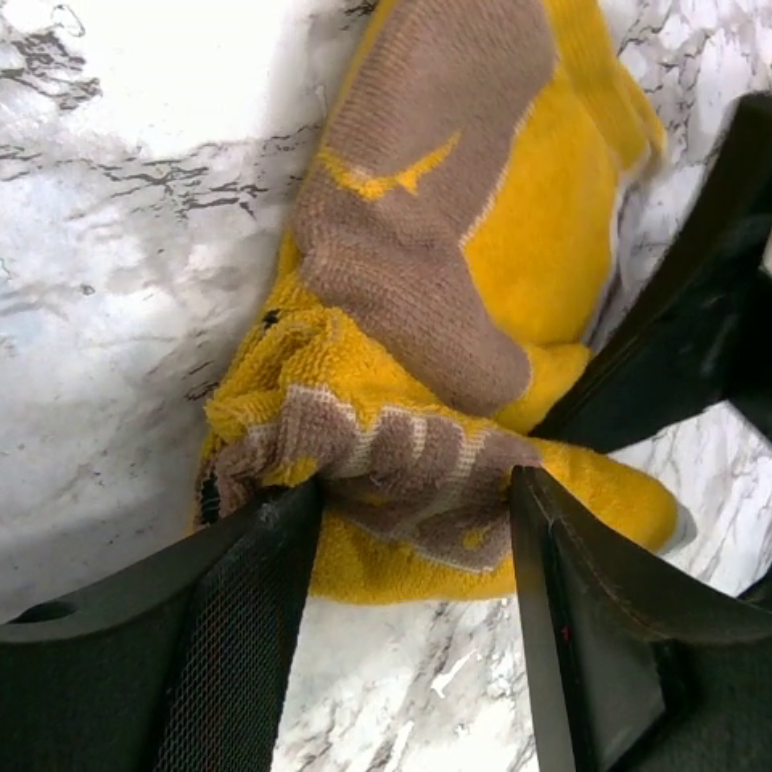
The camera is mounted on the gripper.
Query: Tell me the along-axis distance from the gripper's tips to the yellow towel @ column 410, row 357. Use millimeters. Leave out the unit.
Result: 21
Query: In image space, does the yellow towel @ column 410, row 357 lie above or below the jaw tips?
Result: above
